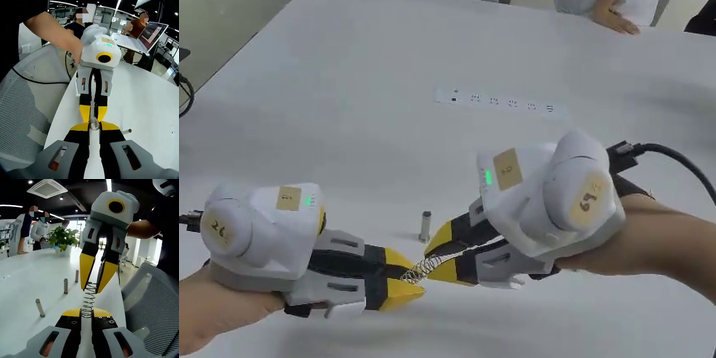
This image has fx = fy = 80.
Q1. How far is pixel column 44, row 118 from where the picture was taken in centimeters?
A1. 21.9 centimetres

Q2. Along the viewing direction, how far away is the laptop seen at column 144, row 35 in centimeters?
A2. 38.2 centimetres

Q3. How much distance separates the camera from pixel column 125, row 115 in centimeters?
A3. 26.1 centimetres

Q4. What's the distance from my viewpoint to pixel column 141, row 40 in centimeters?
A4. 41.7 centimetres

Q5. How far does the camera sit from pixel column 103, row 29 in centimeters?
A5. 11.9 centimetres

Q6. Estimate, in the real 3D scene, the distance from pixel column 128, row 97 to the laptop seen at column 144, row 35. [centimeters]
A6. 51.9 centimetres

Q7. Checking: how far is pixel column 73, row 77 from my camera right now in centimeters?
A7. 34.9 centimetres

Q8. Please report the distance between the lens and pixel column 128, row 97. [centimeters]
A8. 31.5 centimetres

